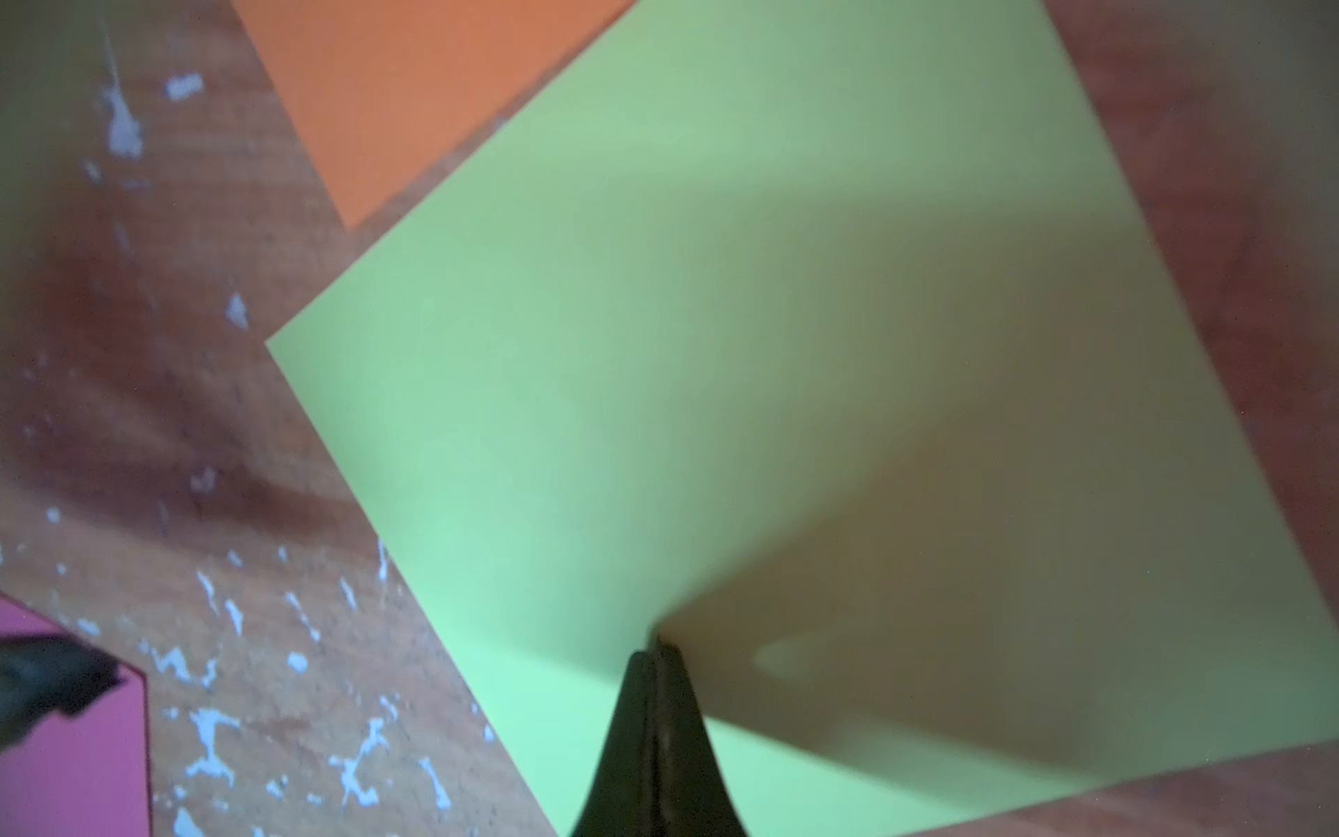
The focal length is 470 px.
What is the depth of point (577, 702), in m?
0.106
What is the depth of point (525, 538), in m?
0.101
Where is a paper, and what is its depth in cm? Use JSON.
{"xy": [653, 363], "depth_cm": 8.7}
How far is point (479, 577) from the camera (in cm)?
10.5
